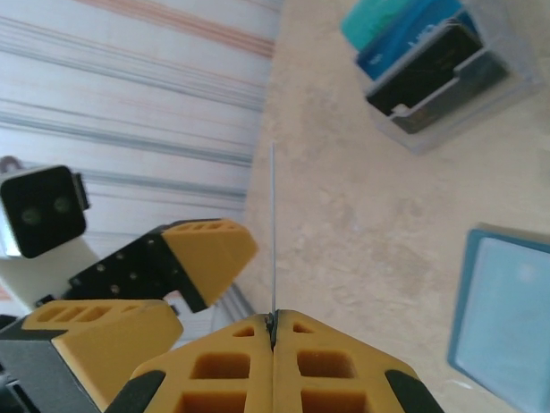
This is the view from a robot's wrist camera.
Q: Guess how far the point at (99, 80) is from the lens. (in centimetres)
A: 59.2
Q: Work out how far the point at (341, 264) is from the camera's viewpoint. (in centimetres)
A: 39.7
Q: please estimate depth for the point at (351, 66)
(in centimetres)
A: 41.3
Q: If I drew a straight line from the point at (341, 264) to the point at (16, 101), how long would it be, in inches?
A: 22.2
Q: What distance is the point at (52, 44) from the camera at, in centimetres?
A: 55.2
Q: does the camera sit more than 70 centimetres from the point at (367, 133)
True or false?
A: False
